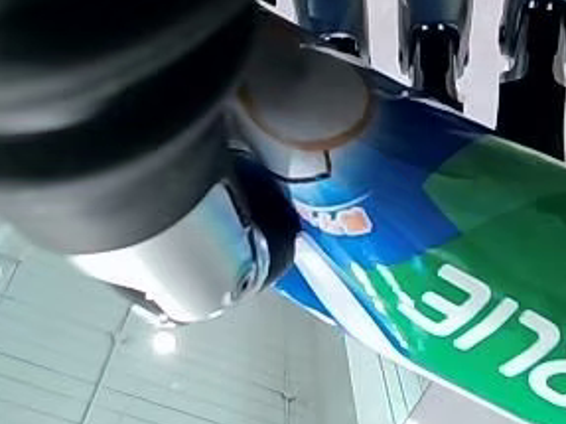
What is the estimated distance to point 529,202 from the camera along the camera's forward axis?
9.1 centimetres

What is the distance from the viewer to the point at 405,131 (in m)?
0.095

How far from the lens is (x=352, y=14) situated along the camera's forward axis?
0.152m

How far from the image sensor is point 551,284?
0.294ft

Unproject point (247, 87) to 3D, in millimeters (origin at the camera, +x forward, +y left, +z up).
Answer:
(95, 5, 19)

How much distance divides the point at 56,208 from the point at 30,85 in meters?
0.015

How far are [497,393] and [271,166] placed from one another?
0.166 feet

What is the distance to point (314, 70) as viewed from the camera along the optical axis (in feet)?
0.315

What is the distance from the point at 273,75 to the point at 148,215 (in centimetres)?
3.5

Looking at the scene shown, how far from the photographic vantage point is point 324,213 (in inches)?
3.81

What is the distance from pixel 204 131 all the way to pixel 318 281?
44mm

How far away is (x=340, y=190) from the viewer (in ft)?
0.311

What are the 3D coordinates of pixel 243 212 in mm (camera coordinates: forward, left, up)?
(92, 6, 0)

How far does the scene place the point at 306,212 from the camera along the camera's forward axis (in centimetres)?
9.7

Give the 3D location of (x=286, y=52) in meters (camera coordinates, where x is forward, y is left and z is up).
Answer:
(0.097, -0.001, 0.025)

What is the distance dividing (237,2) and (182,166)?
0.018 m

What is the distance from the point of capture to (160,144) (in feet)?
0.204
